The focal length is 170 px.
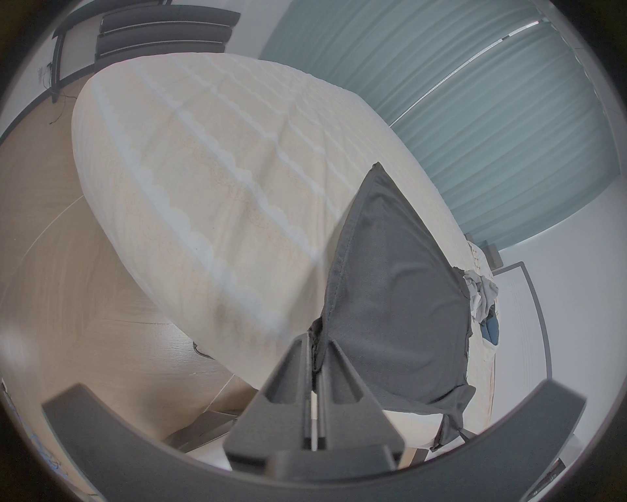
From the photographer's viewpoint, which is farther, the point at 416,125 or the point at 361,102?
the point at 416,125

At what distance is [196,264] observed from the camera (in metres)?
0.105

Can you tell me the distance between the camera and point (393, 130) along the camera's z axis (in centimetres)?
121.0

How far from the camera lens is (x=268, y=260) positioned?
0.136 metres

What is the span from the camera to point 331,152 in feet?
0.876

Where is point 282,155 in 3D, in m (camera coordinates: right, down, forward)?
(-0.038, -0.119, 0.191)

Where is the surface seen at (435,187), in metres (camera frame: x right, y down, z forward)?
(0.857, -0.446, 0.981)

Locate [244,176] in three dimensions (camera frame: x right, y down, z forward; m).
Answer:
(-0.066, -0.072, 0.148)

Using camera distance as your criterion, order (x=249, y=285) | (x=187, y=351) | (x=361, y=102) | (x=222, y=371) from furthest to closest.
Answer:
(x=361, y=102) → (x=222, y=371) → (x=187, y=351) → (x=249, y=285)

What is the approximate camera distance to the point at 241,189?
0.142 metres

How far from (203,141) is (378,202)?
0.270 metres

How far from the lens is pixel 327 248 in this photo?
0.580 ft

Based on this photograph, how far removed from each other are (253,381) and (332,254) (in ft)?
0.465

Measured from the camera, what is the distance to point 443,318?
0.287 metres

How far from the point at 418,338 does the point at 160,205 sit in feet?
1.128

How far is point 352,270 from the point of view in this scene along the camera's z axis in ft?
0.608

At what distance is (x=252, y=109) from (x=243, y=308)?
263 millimetres

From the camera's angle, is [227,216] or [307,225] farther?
[307,225]

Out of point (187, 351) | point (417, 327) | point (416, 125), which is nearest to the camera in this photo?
point (417, 327)

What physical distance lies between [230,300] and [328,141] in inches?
11.87

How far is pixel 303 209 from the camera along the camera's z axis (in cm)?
17.8

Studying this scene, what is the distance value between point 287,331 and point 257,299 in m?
0.035

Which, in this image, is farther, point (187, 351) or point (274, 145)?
point (187, 351)
